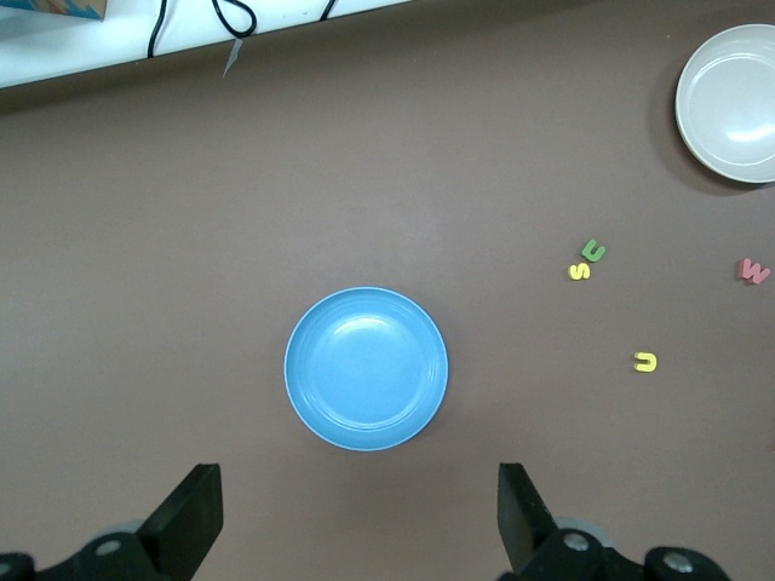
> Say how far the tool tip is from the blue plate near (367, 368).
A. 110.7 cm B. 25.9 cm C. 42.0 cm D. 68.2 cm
C
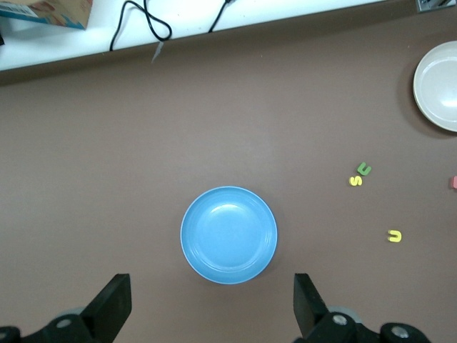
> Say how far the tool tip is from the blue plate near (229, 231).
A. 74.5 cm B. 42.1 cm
B
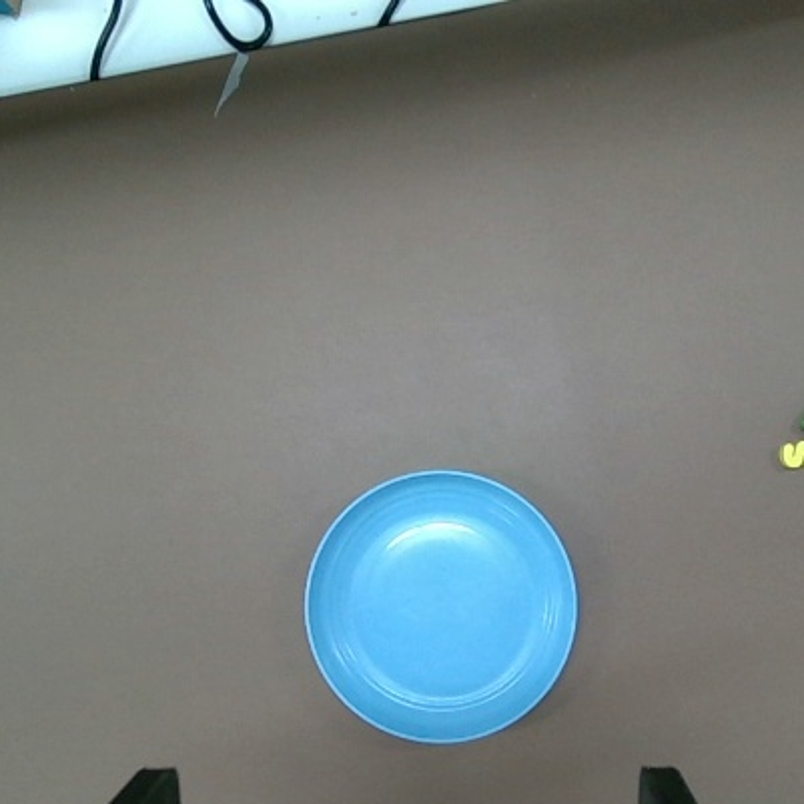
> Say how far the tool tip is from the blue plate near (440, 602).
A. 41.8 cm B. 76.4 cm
A
